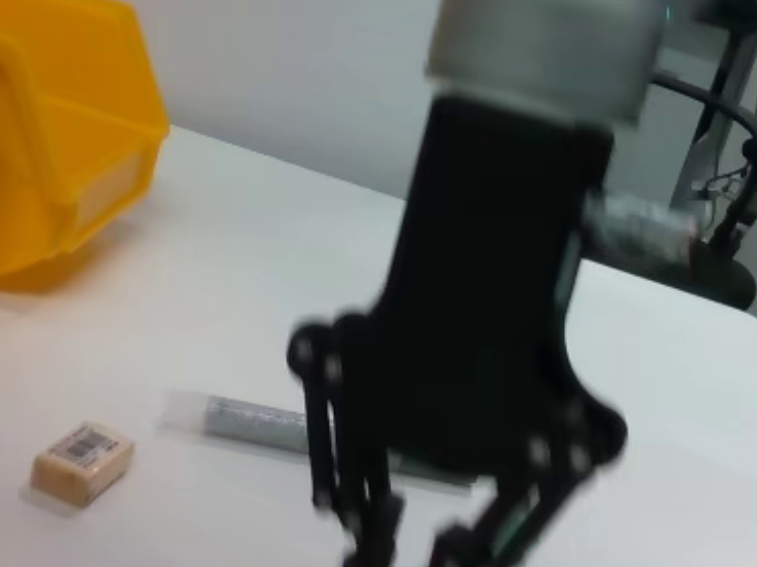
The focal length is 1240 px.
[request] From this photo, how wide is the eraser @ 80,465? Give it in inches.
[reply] I'd estimate 1.2 inches.
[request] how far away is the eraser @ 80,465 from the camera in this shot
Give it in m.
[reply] I'd estimate 0.429 meters.
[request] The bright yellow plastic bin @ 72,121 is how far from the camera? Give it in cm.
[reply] I'd say 66.1 centimeters.
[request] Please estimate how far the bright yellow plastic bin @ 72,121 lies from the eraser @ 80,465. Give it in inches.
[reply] roughly 10.5 inches
